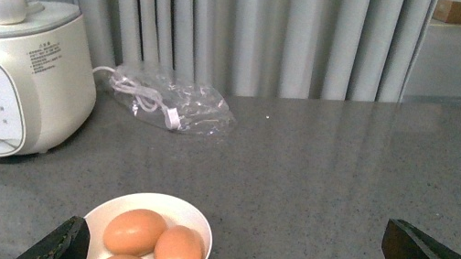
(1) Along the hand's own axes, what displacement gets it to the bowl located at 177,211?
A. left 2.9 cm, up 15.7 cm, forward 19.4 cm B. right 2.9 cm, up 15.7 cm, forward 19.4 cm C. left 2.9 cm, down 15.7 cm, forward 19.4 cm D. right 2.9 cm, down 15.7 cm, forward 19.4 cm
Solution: C
